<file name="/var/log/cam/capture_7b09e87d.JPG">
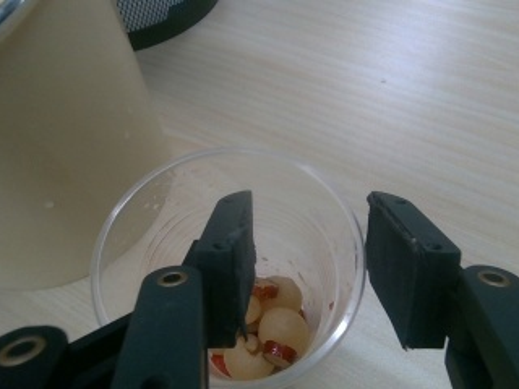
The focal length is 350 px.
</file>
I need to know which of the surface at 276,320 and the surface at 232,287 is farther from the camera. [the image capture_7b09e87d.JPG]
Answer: the surface at 276,320
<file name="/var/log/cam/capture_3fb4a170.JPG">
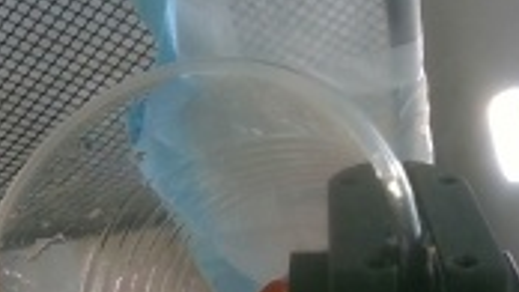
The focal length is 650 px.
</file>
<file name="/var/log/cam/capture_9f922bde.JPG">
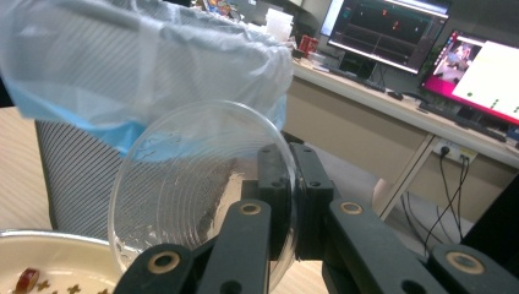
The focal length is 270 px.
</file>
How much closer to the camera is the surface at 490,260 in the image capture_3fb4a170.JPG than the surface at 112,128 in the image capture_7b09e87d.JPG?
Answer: 7.6 cm
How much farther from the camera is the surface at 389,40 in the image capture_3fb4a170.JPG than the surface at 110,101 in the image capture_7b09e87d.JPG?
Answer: 3.3 cm
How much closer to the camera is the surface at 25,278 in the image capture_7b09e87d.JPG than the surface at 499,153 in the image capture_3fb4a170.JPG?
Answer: 259.0 cm
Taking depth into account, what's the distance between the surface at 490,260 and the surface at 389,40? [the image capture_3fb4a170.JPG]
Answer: approximately 11.3 cm
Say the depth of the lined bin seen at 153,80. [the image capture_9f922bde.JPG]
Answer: approximately 15.9 cm
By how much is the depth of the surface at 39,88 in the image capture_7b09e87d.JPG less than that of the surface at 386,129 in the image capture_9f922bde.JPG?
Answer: 128.4 cm
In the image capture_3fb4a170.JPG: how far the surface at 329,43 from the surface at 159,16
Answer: approximately 4.7 cm
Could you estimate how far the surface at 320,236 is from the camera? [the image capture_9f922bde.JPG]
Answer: approximately 7.9 cm
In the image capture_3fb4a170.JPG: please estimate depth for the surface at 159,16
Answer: approximately 16.0 cm
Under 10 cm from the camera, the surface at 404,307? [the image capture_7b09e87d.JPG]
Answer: yes
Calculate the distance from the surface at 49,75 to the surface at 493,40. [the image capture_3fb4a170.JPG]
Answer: approximately 277.1 cm
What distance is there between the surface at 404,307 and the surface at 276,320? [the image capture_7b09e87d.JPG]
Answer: approximately 7.7 cm
